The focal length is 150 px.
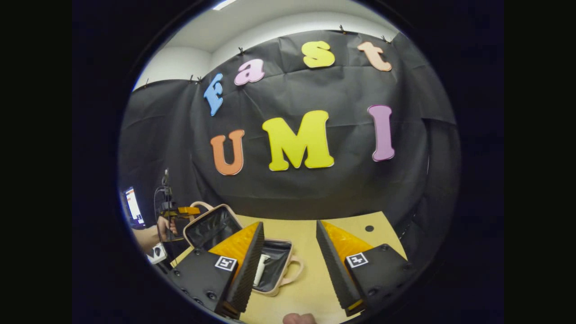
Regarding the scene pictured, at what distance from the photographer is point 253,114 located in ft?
2.507

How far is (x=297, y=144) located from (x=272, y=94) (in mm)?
350

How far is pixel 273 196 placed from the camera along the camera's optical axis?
0.895 m

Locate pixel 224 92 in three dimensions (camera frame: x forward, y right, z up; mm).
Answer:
(782, -418, 637)

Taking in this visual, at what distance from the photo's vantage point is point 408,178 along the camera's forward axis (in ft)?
2.114

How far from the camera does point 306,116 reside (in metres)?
0.689

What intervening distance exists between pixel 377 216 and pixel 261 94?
3.434 ft

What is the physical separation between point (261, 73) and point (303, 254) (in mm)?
1112

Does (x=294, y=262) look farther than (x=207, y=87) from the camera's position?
No

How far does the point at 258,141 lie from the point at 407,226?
4.010 ft

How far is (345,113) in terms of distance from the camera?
62.7 cm

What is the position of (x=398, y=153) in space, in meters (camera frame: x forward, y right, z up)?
(0.619, 0.599, 0.133)

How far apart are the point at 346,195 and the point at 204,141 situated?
1063mm

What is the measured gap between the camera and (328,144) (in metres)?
0.709

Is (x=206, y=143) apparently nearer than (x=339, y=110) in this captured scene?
No

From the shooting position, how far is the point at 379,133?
609 millimetres

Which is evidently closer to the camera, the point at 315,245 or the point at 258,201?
the point at 315,245

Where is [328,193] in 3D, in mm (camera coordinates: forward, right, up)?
(798, 233, -114)

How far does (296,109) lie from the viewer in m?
0.687

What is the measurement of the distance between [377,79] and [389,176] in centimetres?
61.1

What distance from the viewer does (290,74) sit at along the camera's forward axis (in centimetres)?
62.2
